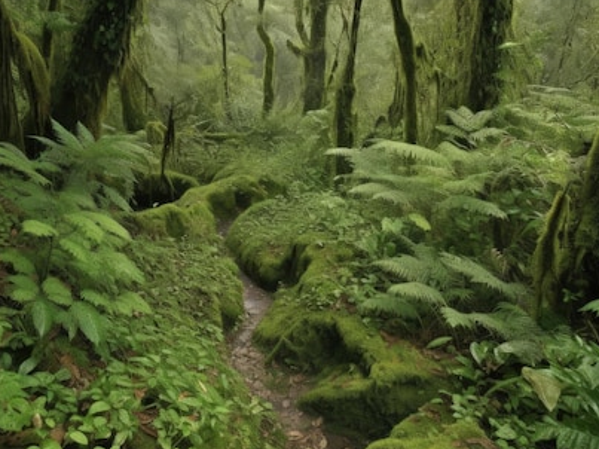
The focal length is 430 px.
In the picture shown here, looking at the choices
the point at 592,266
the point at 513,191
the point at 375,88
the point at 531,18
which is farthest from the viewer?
the point at 375,88

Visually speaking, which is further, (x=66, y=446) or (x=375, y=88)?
(x=375, y=88)

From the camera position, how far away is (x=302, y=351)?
15.4 ft

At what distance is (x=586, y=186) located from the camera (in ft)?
11.2

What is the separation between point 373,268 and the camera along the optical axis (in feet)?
17.6

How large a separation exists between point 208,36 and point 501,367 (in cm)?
2439

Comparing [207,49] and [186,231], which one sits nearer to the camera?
[186,231]

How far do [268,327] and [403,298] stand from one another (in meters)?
1.66

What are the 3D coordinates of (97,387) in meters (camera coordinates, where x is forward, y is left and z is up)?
(2.70, 1.31, -1.05)

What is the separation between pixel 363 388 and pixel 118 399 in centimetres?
214

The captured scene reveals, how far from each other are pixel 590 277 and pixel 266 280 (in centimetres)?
419

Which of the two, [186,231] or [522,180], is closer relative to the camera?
[522,180]

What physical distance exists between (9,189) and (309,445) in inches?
134

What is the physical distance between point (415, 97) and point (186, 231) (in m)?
4.24

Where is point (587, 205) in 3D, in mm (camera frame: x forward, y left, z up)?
(3365, -2086, 138)

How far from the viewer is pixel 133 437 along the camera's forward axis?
252 cm

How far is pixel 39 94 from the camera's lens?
463cm

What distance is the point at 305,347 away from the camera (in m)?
4.72

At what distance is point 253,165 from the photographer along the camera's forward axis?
11.4m

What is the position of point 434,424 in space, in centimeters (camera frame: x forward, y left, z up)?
(323, -96, -144)

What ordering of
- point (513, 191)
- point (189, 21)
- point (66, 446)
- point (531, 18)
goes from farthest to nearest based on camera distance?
point (189, 21) > point (531, 18) > point (513, 191) > point (66, 446)

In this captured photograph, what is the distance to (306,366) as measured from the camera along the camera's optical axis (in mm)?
4637

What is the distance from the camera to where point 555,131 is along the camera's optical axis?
5.79 metres
